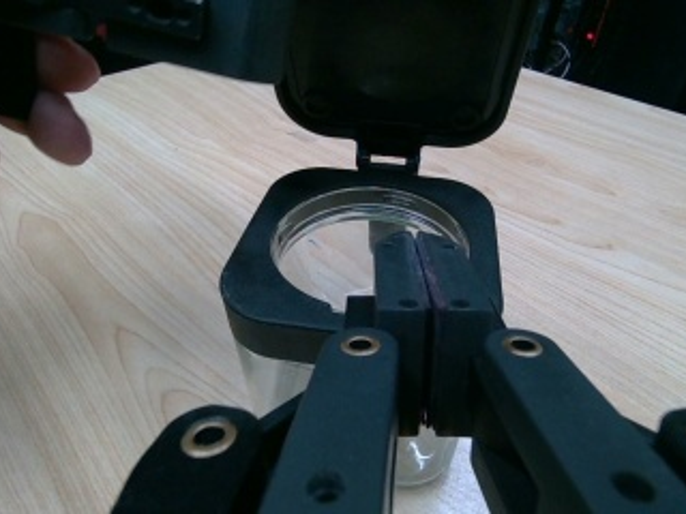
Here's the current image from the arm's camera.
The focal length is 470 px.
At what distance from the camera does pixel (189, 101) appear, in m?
roughly 0.416 metres
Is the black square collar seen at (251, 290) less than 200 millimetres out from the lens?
yes
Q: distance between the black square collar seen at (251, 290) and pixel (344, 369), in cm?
roughly 5.8 centimetres
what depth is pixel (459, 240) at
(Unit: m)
roughly 0.128 metres
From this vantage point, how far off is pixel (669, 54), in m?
roughly 1.250 metres
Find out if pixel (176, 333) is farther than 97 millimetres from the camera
yes
